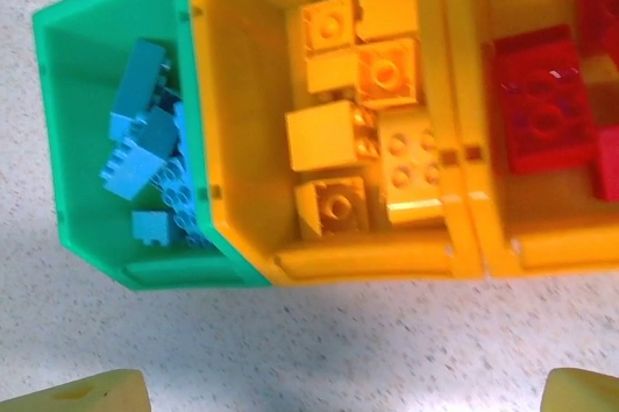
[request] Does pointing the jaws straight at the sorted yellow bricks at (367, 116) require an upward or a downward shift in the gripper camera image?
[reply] up
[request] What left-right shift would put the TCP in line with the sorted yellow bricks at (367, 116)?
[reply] right by 0.5 inches
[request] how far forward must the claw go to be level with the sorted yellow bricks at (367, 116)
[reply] 6.9 inches
